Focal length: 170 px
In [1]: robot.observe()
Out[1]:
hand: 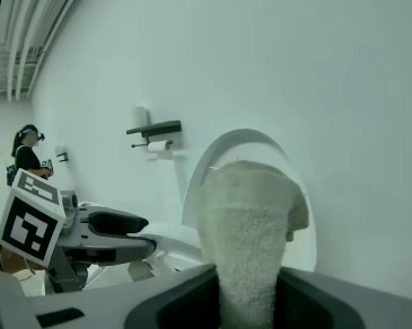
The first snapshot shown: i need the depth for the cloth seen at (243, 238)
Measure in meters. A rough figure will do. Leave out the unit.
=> 0.08
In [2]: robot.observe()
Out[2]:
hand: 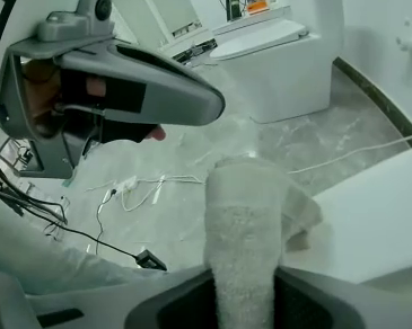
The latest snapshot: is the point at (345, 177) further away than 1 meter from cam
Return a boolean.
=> False
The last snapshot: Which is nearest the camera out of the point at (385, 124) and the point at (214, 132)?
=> point at (385, 124)
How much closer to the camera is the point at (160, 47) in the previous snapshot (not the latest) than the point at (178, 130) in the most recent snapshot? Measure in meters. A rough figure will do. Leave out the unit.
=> 0.56
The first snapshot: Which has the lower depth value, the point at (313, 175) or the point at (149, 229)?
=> point at (149, 229)
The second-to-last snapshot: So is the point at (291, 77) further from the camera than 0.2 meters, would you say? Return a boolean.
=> True
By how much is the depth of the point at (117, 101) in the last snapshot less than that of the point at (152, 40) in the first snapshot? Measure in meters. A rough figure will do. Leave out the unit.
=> 0.65
